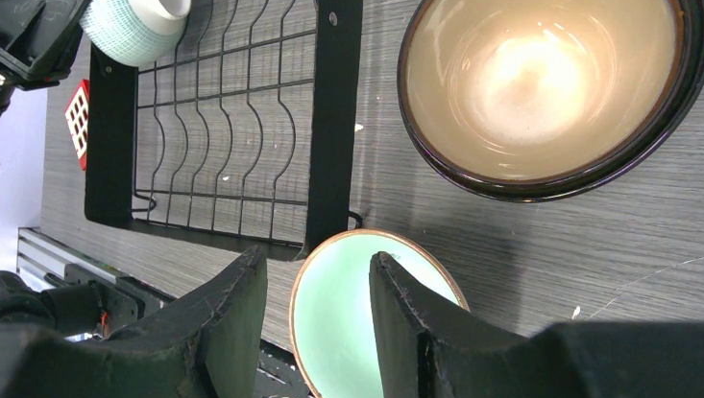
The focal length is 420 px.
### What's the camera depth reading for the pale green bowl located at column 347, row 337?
From where the picture was taken, the pale green bowl located at column 347, row 337 is about 275 millimetres away.

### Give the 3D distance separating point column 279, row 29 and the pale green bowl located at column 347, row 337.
Point column 279, row 29 and the pale green bowl located at column 347, row 337 are 251 millimetres apart.

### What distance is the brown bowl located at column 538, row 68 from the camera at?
The distance between the lens and the brown bowl located at column 538, row 68 is 224 millimetres.

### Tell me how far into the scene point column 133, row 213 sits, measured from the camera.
The camera is separated from point column 133, row 213 by 453 millimetres.

